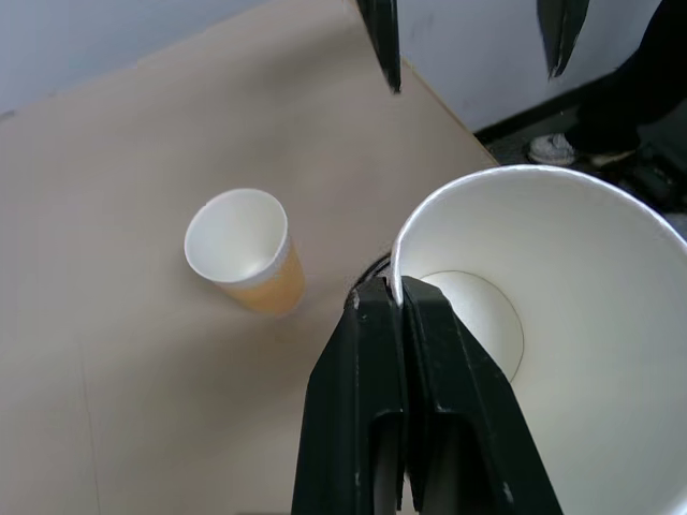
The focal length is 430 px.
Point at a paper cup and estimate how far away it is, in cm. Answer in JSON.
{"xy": [237, 244], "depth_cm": 30.0}
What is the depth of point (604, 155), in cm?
101.2
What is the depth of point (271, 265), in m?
0.264
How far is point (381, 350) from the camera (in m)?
0.066
